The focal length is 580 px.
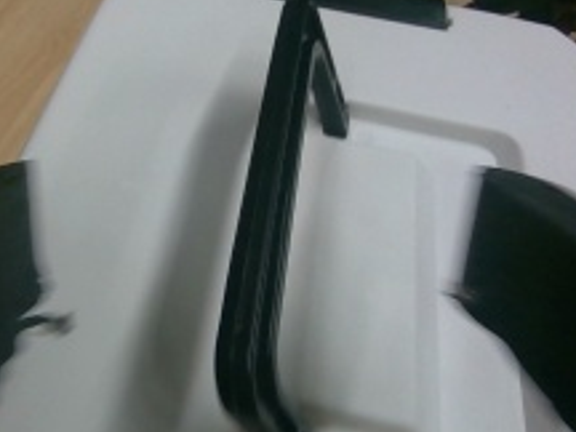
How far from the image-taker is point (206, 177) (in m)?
0.159

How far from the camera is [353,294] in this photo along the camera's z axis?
14.7 centimetres

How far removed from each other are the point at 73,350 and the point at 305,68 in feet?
0.278

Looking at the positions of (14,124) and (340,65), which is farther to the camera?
(14,124)

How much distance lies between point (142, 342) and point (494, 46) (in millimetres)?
157

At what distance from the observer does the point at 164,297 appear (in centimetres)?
13.8

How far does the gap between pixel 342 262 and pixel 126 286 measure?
5.4cm

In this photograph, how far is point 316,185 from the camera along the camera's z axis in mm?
162

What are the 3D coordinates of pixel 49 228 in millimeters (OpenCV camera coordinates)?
(-61, 3, 141)

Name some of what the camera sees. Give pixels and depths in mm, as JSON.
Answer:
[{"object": "handle", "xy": [265, 249], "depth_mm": 106}]

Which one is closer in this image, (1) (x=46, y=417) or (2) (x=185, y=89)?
(1) (x=46, y=417)

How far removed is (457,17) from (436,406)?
14.0 cm

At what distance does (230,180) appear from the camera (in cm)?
16.0

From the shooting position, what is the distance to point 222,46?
0.187m

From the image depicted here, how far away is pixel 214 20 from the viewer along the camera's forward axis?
0.633 feet

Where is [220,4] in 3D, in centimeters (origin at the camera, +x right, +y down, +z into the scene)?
(-2.4, -7.5, 19.8)

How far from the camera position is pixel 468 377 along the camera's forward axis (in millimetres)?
147

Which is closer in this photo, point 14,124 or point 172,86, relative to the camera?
point 172,86
